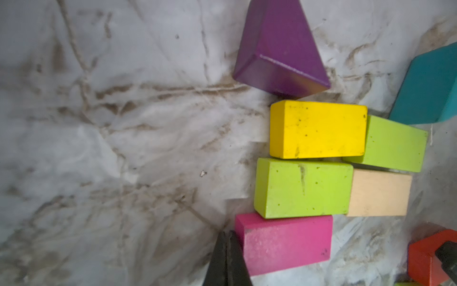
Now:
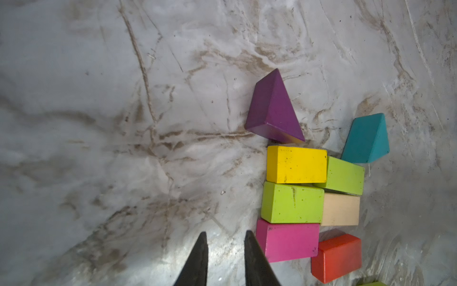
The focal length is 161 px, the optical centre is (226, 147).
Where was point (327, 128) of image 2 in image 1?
[368, 74]
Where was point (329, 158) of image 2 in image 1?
[371, 118]
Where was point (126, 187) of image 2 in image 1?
[54, 169]
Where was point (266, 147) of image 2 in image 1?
[269, 106]
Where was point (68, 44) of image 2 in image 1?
out of view
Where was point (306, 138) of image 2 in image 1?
[333, 90]
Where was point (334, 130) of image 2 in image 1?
[379, 76]
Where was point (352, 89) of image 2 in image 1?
[415, 10]
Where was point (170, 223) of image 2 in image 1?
[126, 216]
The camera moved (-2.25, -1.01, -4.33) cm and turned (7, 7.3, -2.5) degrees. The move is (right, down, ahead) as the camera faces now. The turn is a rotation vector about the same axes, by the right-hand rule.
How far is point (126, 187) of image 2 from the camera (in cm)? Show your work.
Match in image 1: (54, 169)
Lens distortion: small
Without the rotation = (54, 169) rotated by (-7, -7.3, 2.5) degrees = (-4, 185)
Parallax in x = -4 - 126 = -130 px
Pixels from centre = -4 - 226 = -230 px
Depth = (focal length * move right - pixels from centre * move ahead) / parallax = (161 * (-2.25) - (-230) * (-4.33)) / (-130) = (-362.25 - 995.9) / (-130) = -1358.15 / (-130) = 10.4 cm
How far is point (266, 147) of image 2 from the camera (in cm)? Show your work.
Match in image 1: (269, 106)
Lens distortion: small
Without the rotation = (269, 106) rotated by (-7, -7.3, 2.5) degrees = (248, 129)
Parallax in x = 248 - 266 = -18 px
Pixels from centre = 248 - 226 = 22 px
Depth = (focal length * move right - pixels from centre * move ahead) / parallax = (161 * (-2.25) - 22 * (-4.33)) / (-18) = (-362.25 - (-95.26)) / (-18) = -266.99 / (-18) = 14.8 cm
